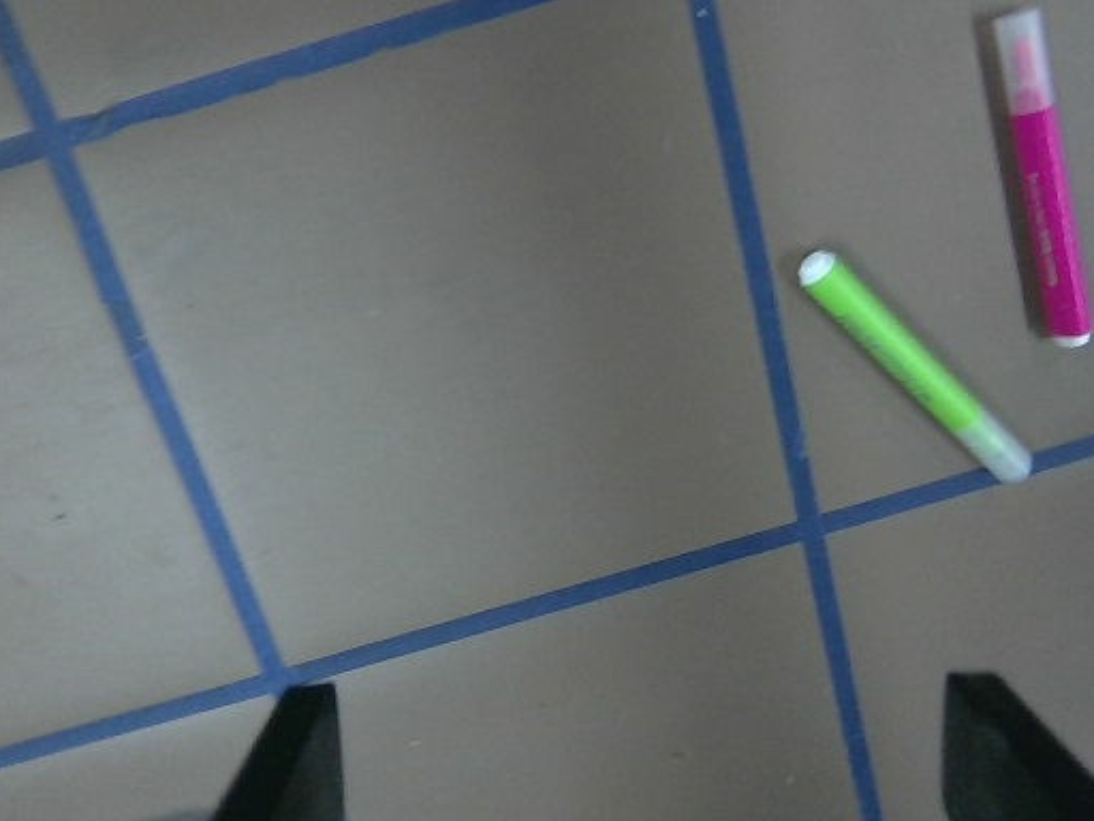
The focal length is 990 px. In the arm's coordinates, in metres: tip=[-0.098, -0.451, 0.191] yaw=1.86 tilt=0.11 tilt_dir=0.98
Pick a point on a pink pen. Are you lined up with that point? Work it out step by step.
Pink pen: at (1035, 122)
Spot straight below the gripper: (554, 390)
Gap right in the image ≈ 0.170 m
Gap up in the image ≈ 0.091 m
Image right, in the arm's axes = (cos(yaw), sin(yaw)) = (cos(1.86), sin(1.86)) = (-0.285, 0.958)
Image up, in the arm's axes = (-sin(yaw), cos(yaw)) = (-0.958, -0.285)
Move = gap right × image right + gap up × image up = 0.170 × (-0.285, 0.958) + 0.091 × (-0.958, -0.285) = (-0.136, 0.137) m
Goal = tip + move = (-0.098, -0.451) + (-0.136, 0.137) = (-0.234, -0.314) m
Length of the move = √((-0.136)² + 0.137²) = 0.193 m
Lined up (within 0.02 m)? 0.193 ≥ 0.02, so no
